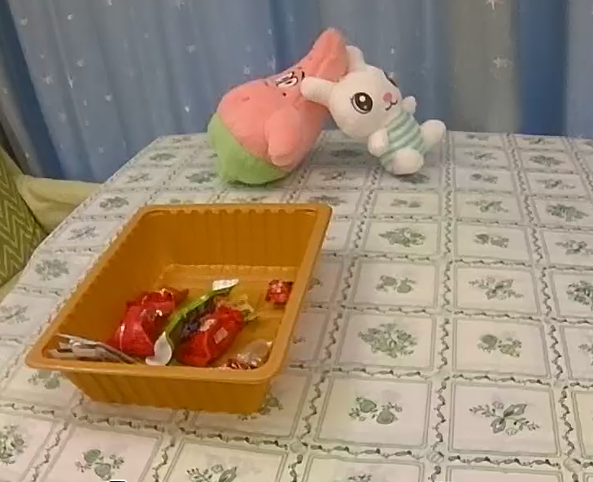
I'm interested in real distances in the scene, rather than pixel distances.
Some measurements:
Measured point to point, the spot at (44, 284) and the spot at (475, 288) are 48.4cm apart.
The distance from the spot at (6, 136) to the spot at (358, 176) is 118.0cm.
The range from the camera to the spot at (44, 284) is 67.7cm.
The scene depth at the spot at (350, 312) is 57.7cm.
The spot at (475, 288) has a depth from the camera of 58.9cm.
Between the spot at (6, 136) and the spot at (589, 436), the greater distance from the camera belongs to the spot at (6, 136).
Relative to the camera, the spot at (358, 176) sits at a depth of 85.2cm.
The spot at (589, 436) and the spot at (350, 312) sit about 25.3cm from each other.
